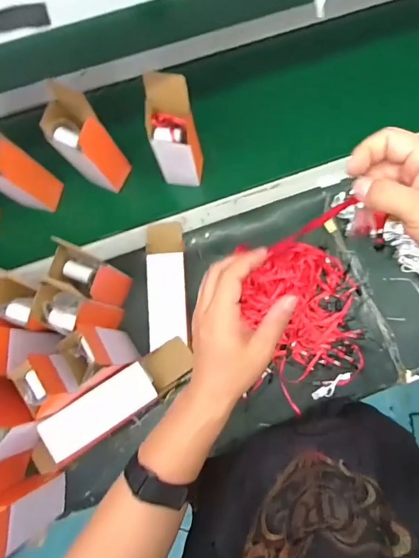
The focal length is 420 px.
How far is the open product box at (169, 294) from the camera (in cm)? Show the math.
Edges: (162, 222), (167, 342)
Physical span ≈ 21.7 cm
Span in the image = sqrt((167 - 162)^2 + (342 - 222)^2) = 120 px
Distance from the camera = focal length * physical span / span in the image = 420 * 21.7 / 120 = 76.0 cm
